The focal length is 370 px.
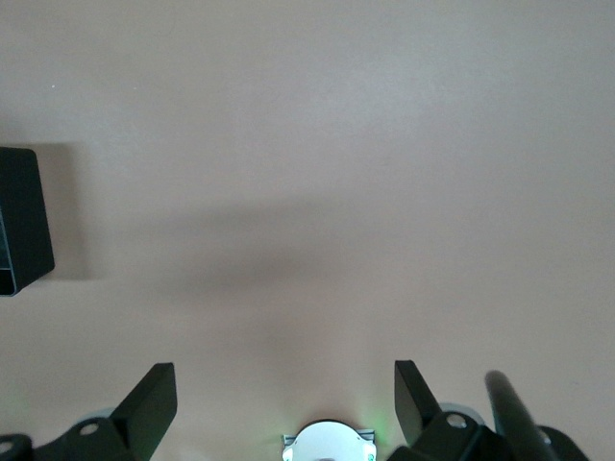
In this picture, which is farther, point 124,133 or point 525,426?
point 124,133

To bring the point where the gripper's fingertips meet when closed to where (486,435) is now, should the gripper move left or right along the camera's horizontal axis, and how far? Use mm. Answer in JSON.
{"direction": "right", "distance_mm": 63}

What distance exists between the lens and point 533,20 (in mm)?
554

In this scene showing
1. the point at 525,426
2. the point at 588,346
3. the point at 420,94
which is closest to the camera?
the point at 525,426

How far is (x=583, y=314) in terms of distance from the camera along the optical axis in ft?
2.17

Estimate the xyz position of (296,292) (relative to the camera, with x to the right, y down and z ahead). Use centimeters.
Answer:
(-2.5, 11.0, 68.0)

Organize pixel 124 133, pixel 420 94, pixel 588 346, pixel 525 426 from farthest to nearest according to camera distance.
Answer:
pixel 588 346, pixel 124 133, pixel 420 94, pixel 525 426

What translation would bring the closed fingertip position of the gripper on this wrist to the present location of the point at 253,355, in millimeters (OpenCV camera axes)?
(-99, 179, 552)

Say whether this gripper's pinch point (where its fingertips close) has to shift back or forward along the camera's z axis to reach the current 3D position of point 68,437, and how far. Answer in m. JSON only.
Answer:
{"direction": "back", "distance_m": 0.065}

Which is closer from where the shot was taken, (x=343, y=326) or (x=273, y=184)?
(x=273, y=184)

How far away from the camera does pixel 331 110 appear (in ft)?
1.97

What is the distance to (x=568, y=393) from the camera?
2.298ft

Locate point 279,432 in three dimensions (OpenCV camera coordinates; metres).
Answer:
(-0.063, 0.411, 0.756)

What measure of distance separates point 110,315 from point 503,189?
2.454 ft

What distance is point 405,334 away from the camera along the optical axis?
68.9 cm

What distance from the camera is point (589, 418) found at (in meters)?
0.71

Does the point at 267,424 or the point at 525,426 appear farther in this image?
the point at 267,424

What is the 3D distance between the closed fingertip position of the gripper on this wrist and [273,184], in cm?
49.3

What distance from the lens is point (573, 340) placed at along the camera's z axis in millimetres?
674

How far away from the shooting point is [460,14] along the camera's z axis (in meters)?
0.56

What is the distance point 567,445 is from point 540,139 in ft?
2.05

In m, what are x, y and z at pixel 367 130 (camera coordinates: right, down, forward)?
(0.094, -0.166, 0.605)

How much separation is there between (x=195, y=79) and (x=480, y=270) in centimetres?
58.2

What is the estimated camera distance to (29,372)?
0.75 meters

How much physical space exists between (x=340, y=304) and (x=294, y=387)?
19.8cm

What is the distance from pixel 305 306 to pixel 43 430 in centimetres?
63.4

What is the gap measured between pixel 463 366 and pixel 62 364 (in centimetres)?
79.0
